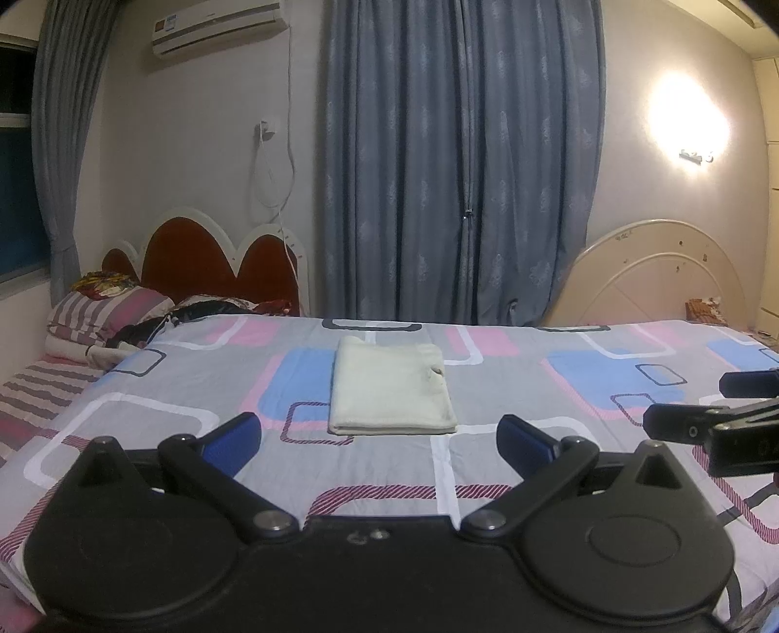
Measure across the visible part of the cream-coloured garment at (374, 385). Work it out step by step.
Physical size ≈ 17.4 cm
Edge pixels: (331, 386), (446, 385)
Size in the image = √((446 - 331)² + (386 - 385)²) = 115 px
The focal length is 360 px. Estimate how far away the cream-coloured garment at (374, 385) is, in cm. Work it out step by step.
Distance = focal length · physical size / size in the image = 360 · 17.4 / 115 = 54.5 cm
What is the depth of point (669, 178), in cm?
145.1
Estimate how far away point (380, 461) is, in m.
0.405
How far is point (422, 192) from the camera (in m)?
1.577
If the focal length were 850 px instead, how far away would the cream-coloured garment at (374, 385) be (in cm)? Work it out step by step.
Distance = focal length · physical size / size in the image = 850 · 17.4 / 115 = 128.6 cm
